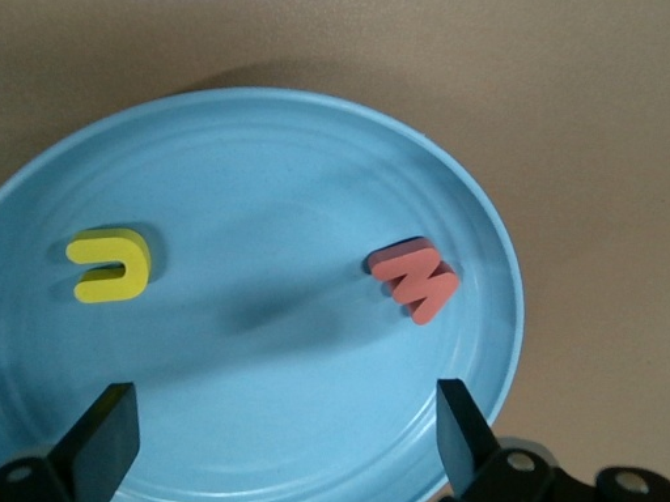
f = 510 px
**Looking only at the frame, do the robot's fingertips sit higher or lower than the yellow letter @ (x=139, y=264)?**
lower

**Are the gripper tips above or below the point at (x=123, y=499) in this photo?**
above

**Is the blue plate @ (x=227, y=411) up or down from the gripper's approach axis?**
down

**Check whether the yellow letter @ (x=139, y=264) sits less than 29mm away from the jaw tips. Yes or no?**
no

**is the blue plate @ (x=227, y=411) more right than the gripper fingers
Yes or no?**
no

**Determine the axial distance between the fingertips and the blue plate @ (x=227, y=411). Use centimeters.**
3.5

